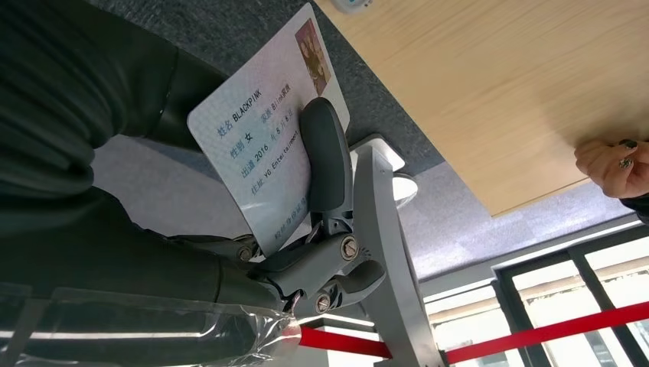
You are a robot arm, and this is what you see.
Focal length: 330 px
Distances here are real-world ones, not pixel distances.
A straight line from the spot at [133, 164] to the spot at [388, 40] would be 4.9 feet long.
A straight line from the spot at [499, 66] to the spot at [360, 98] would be 3.2 feet long.
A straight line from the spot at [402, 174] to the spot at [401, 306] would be 2.5 feet long.
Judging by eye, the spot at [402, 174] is 5.5 feet from the camera.
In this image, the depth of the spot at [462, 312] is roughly 10.8 feet.
